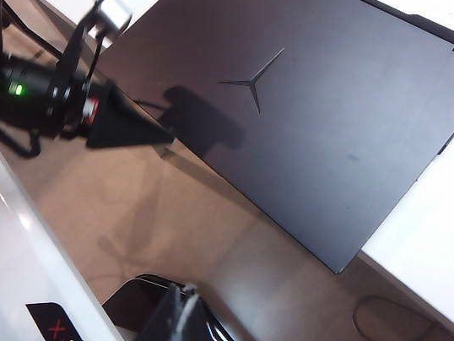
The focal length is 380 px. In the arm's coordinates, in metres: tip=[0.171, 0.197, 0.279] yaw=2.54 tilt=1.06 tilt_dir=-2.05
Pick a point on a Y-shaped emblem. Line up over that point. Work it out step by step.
Y-shaped emblem: pixel (252, 83)
Going straight down, the gripper lands at: (272, 329)
Gap right in the image ≈ -0.007 m
Gap up in the image ≈ 0.228 m
Image right, in the arm's axes = (cos(yaw), sin(yaw)) = (cos(2.54), sin(2.54)) = (-0.824, 0.566)
Image up, in the arm's axes = (-sin(yaw), cos(yaw)) = (-0.566, -0.824)
Move = gap right × image right + gap up × image up = -0.007 × (-0.824, 0.566) + 0.228 × (-0.566, -0.824) = (-0.123, -0.192) m
Target = tip + move = (0.171, 0.197) + (-0.123, -0.192) = (0.048, 0.005) m
Length of the move = √((-0.123)² + (-0.192)²) = 0.228 m
Lined up before the move (within 0.02 m)? 0.228 ≥ 0.02, so no
